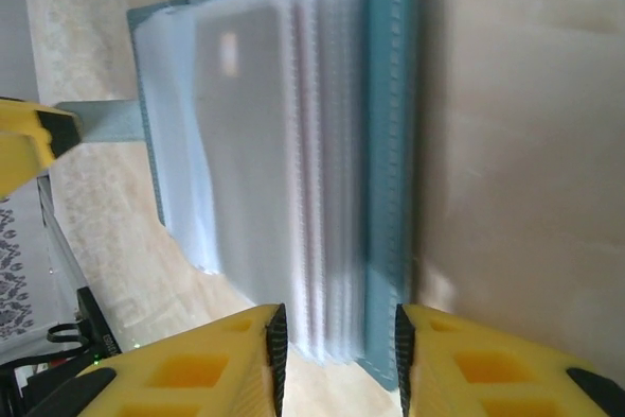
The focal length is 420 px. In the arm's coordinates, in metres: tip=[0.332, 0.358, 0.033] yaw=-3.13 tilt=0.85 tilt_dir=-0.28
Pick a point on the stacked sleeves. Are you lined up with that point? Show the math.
Stacked sleeves: at (319, 152)
Where the gripper would land, going straight down: (379, 303)
Error right in the picture ≈ -0.010 m
Error up in the picture ≈ 0.037 m
Picture right, in the arm's axes = (cos(yaw), sin(yaw)) = (cos(-3.13), sin(-3.13)) = (-1.000, -0.012)
Picture up, in the arm's axes = (-sin(yaw), cos(yaw)) = (0.012, -1.000)
Move = error right × picture right + error up × picture up = -0.010 × (-1.000, -0.012) + 0.037 × (0.012, -1.000) = (0.010, -0.037) m
Target = tip + move = (0.332, 0.358) + (0.010, -0.037) = (0.342, 0.321) m
Length of the move = √(0.010² + (-0.037)²) = 0.038 m
Lined up (within 0.02 m)? 0.038 ≥ 0.02, so no
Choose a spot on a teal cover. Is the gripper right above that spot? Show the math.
Teal cover: at (387, 120)
Where the gripper would land, going straight down: (379, 303)
Error right in the picture ≈ 0.003 m
Error up in the picture ≈ 0.045 m
Picture right, in the arm's axes = (cos(yaw), sin(yaw)) = (cos(-3.13), sin(-3.13)) = (-1.000, -0.012)
Picture up, in the arm's axes = (-sin(yaw), cos(yaw)) = (0.012, -1.000)
Move = error right × picture right + error up × picture up = 0.003 × (-1.000, -0.012) + 0.045 × (0.012, -1.000) = (-0.002, -0.045) m
Target = tip + move = (0.332, 0.358) + (-0.002, -0.045) = (0.330, 0.313) m
Length of the move = √((-0.002)² + (-0.045)²) = 0.045 m
Lined up (within 0.02 m)? 0.045 ≥ 0.02, so no
